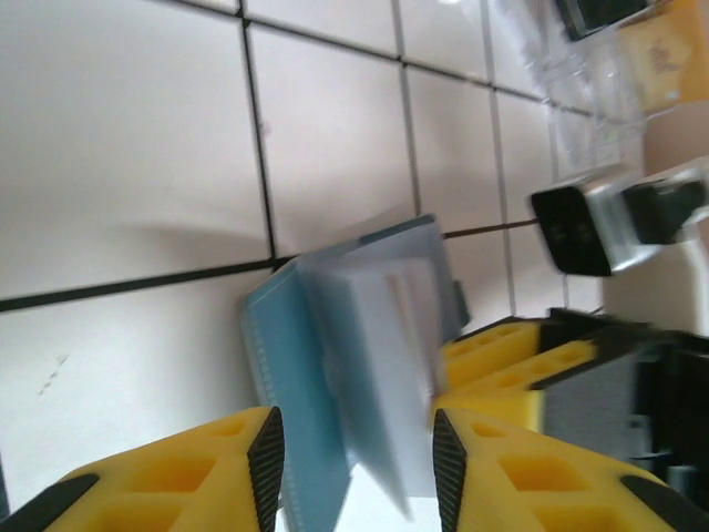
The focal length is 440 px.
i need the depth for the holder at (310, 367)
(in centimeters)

Estimated at 16.9 cm.

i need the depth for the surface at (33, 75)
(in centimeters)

Estimated at 12.8 cm.

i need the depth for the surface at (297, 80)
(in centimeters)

Estimated at 19.4 cm.

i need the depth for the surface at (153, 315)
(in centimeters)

Estimated at 15.0 cm.

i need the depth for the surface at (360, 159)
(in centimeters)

Estimated at 22.0 cm.

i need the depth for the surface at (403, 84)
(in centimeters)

Estimated at 24.5 cm.

